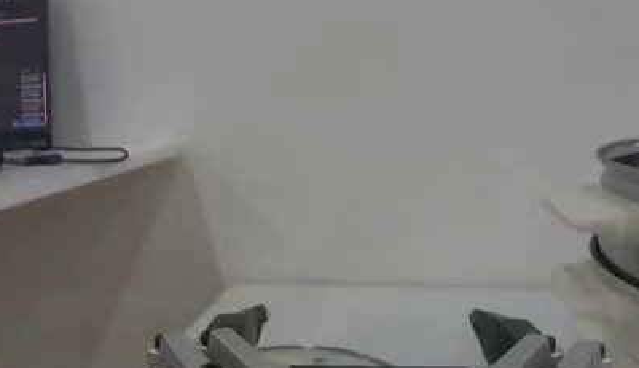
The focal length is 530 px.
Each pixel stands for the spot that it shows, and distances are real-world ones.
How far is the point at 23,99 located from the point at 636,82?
0.80m

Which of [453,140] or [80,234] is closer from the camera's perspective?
[453,140]

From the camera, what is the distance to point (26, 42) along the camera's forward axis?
739 mm

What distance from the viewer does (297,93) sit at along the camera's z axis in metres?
0.70

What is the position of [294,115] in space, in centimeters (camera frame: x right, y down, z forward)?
(-3.2, -9.0, 70.2)

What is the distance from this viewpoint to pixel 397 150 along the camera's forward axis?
67.8 cm

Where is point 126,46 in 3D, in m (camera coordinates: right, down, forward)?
(-0.264, -0.188, 0.741)

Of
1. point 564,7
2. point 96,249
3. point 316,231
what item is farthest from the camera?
point 96,249

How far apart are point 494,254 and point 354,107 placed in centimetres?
26.2

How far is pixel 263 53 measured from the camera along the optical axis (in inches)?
27.59

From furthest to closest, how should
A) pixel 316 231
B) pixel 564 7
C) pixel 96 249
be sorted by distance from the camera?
pixel 96 249, pixel 316 231, pixel 564 7

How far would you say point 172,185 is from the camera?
0.75m

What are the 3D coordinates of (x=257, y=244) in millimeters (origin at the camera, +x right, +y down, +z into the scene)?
(-85, 84, 735)

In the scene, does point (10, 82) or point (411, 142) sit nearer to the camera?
point (411, 142)

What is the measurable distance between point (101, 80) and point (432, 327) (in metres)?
0.56

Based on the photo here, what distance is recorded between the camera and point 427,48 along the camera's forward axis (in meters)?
0.66

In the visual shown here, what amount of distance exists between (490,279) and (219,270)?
1.222 feet

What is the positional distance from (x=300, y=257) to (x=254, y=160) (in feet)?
0.48

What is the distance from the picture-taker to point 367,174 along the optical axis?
2.264 feet

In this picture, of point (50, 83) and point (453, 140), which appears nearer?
point (453, 140)

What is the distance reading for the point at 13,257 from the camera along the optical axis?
32.38 inches

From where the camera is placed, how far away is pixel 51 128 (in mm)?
741

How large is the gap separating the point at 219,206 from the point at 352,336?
273mm
